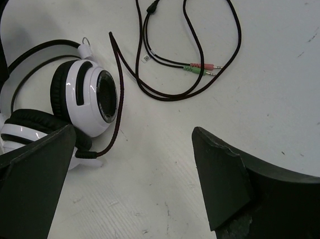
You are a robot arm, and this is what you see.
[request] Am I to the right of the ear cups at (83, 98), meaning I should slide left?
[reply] Yep
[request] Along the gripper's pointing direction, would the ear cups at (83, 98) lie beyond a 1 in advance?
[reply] Yep
